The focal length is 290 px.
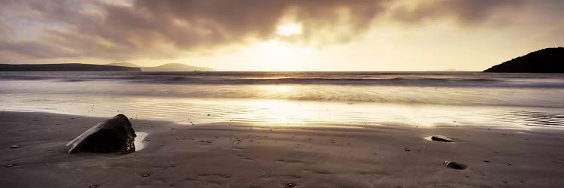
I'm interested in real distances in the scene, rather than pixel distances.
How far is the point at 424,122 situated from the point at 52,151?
8.38 metres

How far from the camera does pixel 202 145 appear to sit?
17.7ft

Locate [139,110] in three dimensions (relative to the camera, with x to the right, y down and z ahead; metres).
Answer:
(-5.34, 0.63, 10.89)

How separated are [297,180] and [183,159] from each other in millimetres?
1919

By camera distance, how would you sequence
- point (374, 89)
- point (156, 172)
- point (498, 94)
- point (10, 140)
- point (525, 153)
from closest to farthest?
point (156, 172)
point (525, 153)
point (10, 140)
point (498, 94)
point (374, 89)

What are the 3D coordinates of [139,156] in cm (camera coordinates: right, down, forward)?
(-225, 99, 458)

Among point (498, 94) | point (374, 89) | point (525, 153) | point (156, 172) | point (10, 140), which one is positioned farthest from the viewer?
point (374, 89)

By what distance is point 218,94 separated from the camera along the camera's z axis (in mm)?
19406

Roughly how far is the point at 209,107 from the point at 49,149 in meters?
7.17

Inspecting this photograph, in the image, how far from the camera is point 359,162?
170 inches

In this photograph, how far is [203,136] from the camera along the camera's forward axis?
620 cm

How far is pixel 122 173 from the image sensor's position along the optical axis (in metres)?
3.77

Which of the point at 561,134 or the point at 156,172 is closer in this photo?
the point at 156,172

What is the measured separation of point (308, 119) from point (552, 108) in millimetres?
10293

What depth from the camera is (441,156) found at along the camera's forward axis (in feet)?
15.0

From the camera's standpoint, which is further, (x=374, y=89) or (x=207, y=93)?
(x=374, y=89)

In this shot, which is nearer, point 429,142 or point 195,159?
point 195,159

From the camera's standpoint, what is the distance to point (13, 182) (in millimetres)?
3412

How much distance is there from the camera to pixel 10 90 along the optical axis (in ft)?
72.7

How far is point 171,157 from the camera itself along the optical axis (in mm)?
4551

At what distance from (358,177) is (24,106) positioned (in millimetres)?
14305

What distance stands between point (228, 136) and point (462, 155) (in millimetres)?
4316

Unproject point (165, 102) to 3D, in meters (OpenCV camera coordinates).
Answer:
(-5.63, 0.42, 14.00)
